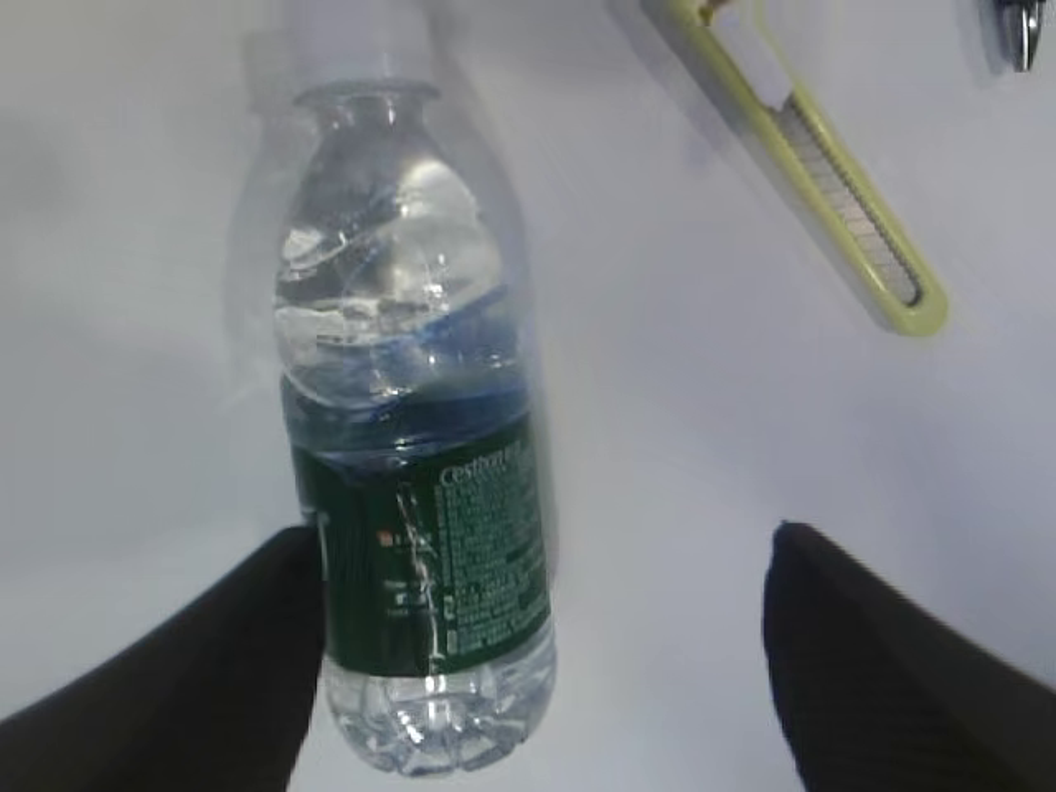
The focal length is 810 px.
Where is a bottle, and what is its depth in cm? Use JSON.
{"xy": [401, 334], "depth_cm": 18.0}
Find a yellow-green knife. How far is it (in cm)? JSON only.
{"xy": [723, 32], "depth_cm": 20.4}
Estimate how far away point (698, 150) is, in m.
0.221
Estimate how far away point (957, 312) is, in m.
0.231
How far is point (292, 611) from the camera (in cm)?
10.6
